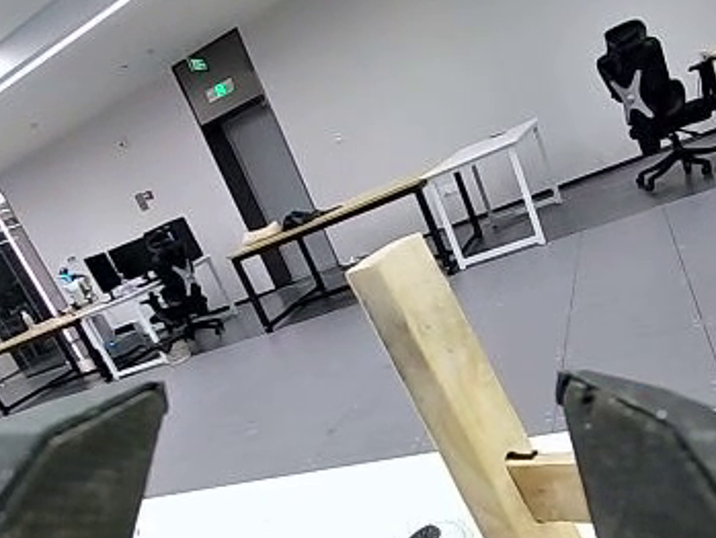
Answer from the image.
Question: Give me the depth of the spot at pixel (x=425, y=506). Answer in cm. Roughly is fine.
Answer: Approximately 45 centimeters.

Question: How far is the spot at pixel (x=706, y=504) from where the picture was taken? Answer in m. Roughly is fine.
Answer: Depth: 0.06 meters.

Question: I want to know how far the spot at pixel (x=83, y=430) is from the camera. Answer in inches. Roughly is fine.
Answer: I'd say 3 inches.

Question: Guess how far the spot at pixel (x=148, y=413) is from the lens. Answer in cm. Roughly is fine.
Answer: It's roughly 9 centimeters from the lens.

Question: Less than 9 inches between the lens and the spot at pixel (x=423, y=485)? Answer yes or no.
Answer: No.

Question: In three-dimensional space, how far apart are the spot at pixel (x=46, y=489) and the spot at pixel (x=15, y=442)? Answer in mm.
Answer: 7 millimeters

